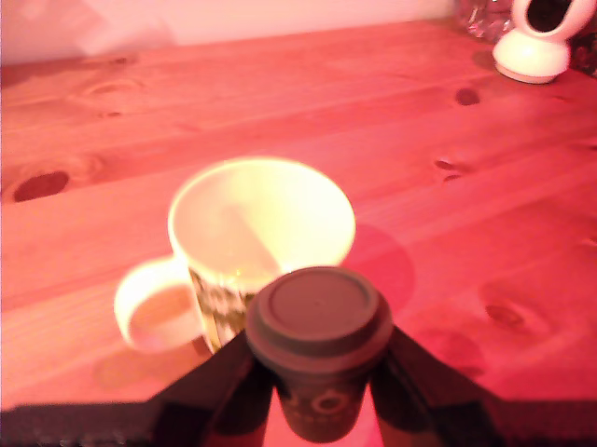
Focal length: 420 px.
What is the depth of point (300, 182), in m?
0.21
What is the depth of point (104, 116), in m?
0.38
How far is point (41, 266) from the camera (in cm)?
25.6
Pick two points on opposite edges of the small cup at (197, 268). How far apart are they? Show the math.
Actual size ≈ 11.3 cm
Edges: (118, 325), (326, 177)
Size in pixels = √((326 − 118)² + (325 − 177)²) = 255 px
